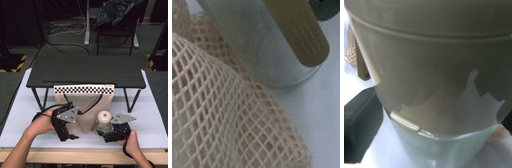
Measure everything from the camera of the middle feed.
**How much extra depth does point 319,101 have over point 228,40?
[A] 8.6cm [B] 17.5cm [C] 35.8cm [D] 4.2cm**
D

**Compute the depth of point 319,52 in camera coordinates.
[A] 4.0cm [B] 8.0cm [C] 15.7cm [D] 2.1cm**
C

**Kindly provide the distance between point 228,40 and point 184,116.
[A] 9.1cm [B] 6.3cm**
B

